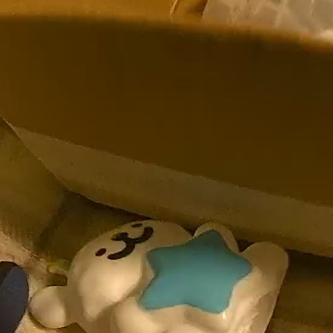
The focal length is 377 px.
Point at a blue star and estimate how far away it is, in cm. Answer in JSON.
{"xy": [170, 299], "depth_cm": 8.4}
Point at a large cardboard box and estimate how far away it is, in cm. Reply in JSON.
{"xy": [245, 128], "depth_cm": 6.4}
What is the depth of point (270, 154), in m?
0.068
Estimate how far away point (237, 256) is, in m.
0.096
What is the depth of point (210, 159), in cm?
7.6
